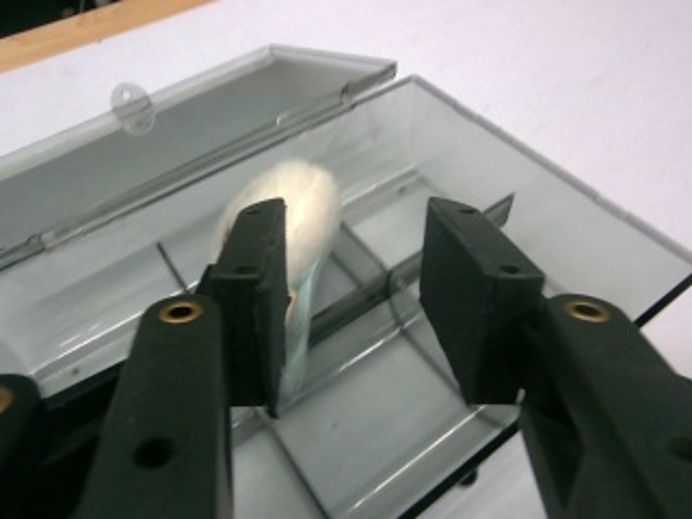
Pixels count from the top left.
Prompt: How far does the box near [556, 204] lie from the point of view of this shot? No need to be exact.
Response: 16cm

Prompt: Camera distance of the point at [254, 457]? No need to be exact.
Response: 15cm

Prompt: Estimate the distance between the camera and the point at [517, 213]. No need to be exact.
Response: 18cm

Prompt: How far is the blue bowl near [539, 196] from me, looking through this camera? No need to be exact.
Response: blue bowl not found

